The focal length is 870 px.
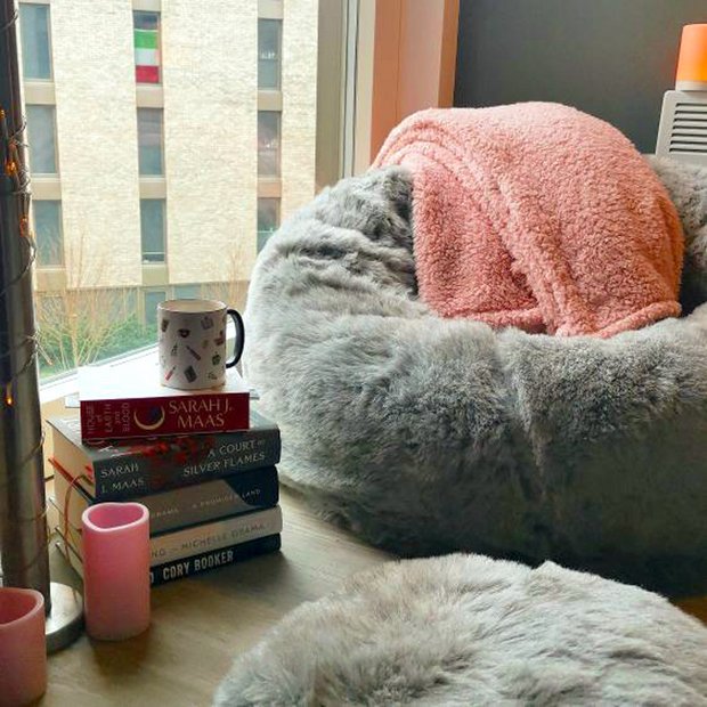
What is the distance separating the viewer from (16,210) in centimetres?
74

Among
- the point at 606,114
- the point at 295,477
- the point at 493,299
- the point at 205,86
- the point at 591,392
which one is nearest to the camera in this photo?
the point at 591,392

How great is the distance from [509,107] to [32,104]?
831mm

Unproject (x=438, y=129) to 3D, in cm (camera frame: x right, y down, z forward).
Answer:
(15, -40, 153)

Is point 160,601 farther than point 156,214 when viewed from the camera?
No

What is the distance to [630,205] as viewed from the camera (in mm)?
1413

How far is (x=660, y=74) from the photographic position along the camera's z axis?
2.07 meters

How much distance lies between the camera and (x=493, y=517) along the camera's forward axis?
993 millimetres

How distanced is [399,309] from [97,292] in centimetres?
57

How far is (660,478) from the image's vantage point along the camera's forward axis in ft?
3.16

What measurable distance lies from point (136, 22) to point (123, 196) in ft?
0.97

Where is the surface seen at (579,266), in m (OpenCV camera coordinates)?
(0.36, -0.14, 1.37)

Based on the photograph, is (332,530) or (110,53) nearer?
(332,530)

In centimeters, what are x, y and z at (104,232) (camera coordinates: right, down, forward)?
(-43, -21, 149)

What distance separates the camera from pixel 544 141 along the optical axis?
1477 millimetres

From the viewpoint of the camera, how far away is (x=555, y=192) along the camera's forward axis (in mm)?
1413

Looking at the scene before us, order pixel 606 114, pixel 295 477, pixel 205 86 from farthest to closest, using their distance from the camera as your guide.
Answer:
pixel 606 114
pixel 205 86
pixel 295 477

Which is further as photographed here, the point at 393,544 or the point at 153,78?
the point at 153,78

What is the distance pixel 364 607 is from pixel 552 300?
73 cm

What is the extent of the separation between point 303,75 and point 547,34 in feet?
2.11

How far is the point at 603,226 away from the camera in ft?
4.51

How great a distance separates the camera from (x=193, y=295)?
1.71m

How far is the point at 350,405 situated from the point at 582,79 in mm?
1428
